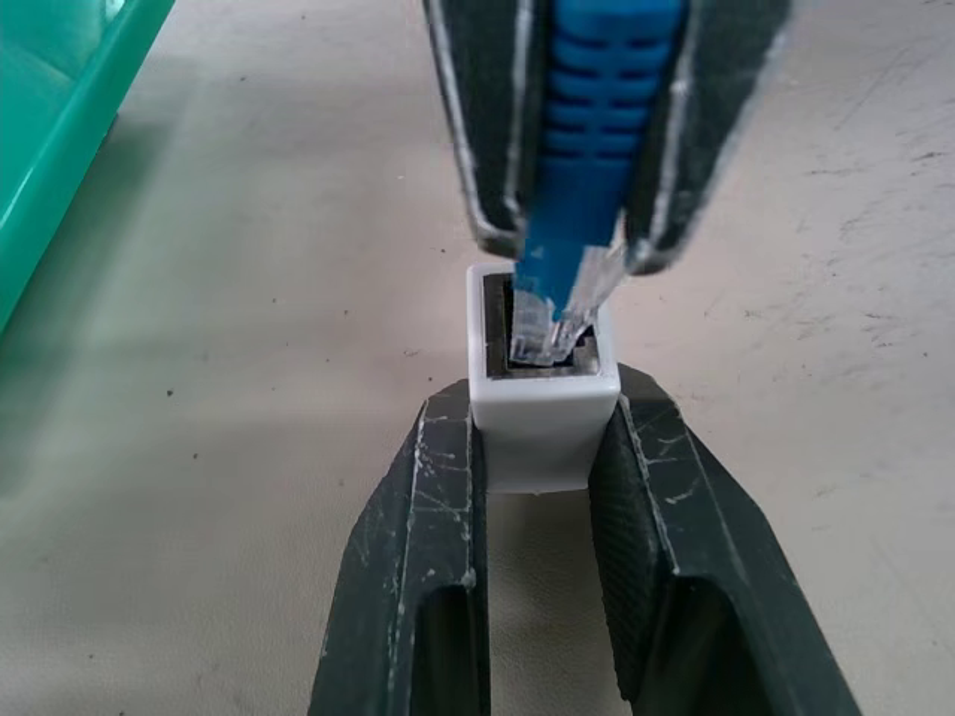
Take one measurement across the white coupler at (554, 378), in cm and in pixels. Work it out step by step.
Actual span ≈ 1.9 cm
Edges: (469, 378), (620, 378)
Span in the image = 620 - 469 = 151 px
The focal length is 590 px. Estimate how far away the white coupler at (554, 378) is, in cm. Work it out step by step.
Distance = focal length · actual span / span in the image = 590 · 1.9 / 151 = 7.4 cm
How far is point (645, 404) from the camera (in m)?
0.08
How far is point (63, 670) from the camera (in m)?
0.09
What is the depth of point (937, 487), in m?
0.10
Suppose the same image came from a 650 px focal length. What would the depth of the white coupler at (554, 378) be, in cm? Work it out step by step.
Distance = focal length · actual span / span in the image = 650 · 1.9 / 151 = 8.2 cm
